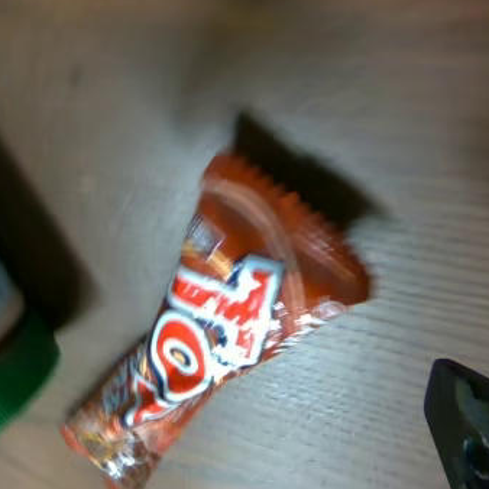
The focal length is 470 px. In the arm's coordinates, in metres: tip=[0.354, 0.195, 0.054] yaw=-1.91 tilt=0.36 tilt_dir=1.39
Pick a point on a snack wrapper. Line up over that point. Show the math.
Snack wrapper: pixel (269, 278)
Spot straight below the gripper: (227, 308)
Gap right in the image ≈ 0.010 m
Gap up in the image ≈ 0.011 m
Image right, in the arm's axes = (cos(yaw), sin(yaw)) = (cos(-1.91), sin(-1.91)) = (-0.333, -0.943)
Image up, in the arm's axes = (-sin(yaw), cos(yaw)) = (0.943, -0.333)
Move = gap right × image right + gap up × image up = 0.010 × (-0.333, -0.943) + 0.011 × (0.943, -0.333) = (0.007, -0.013) m
Target = tip + move = (0.354, 0.195) + (0.007, -0.013) = (0.361, 0.182) m
Distance to move = √(0.007² + (-0.013)²) = 0.015 m
Already lined up (within 0.02 m)? 0.015 < 0.02, so yes
